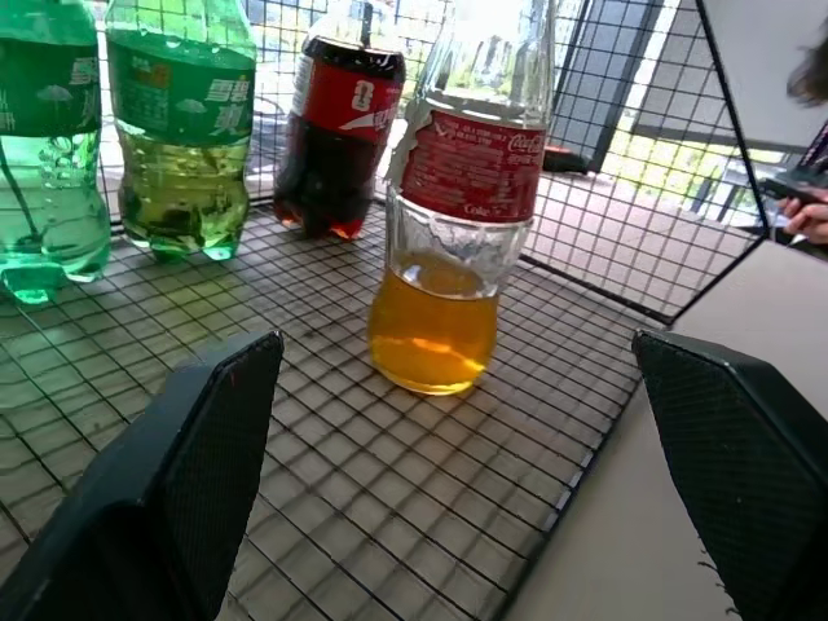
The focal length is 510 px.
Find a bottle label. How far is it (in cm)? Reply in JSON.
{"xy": [49, 91], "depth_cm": 18.0}
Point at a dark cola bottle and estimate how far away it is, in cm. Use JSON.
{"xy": [352, 64], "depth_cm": 27.8}
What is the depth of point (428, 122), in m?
0.178
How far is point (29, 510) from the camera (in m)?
0.137
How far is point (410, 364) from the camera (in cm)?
21.4
